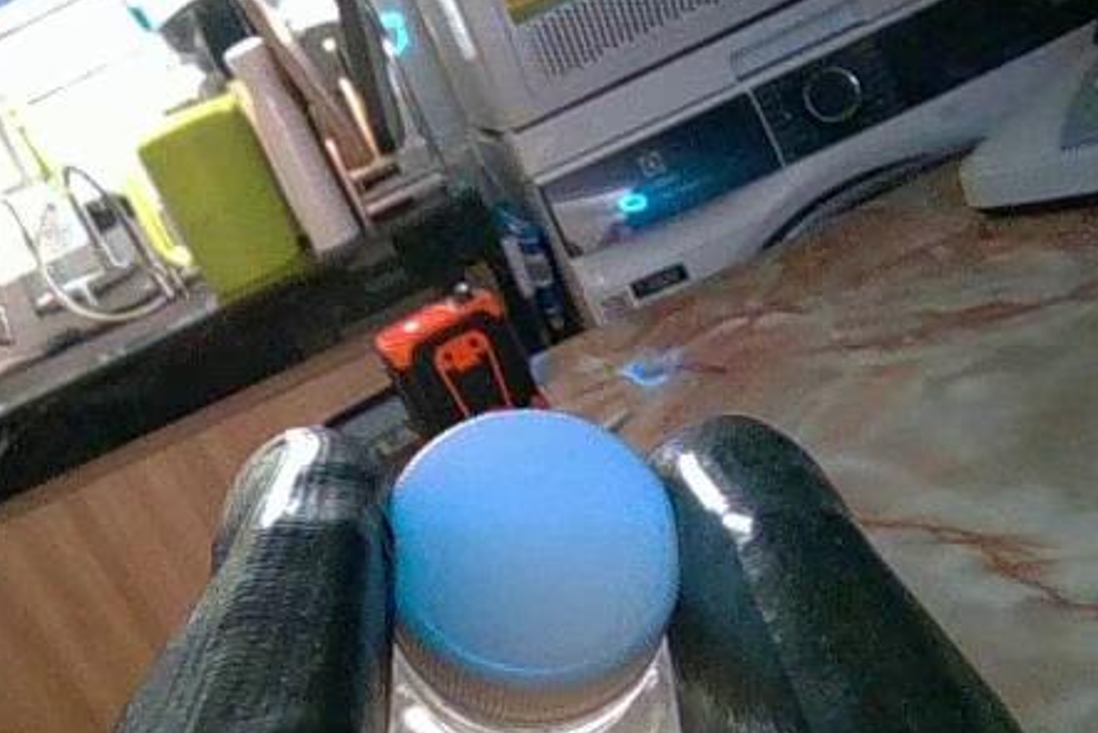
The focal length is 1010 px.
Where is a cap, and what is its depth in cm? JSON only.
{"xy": [535, 530], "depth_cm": 9.3}
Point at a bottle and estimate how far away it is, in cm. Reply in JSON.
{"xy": [585, 535], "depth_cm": 9.3}
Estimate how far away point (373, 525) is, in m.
0.085
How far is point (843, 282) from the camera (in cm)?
64.2
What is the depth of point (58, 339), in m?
1.466
